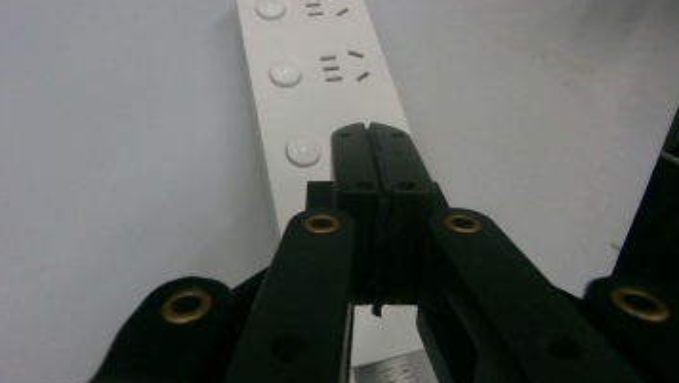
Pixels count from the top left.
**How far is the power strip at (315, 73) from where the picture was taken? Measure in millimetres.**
198 millimetres.

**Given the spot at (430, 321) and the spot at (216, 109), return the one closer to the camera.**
The spot at (430, 321).

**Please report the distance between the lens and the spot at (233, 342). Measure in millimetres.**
63 millimetres.

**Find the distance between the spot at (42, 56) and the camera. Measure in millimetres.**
221 millimetres.

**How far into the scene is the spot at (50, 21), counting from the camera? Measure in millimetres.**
231 millimetres.

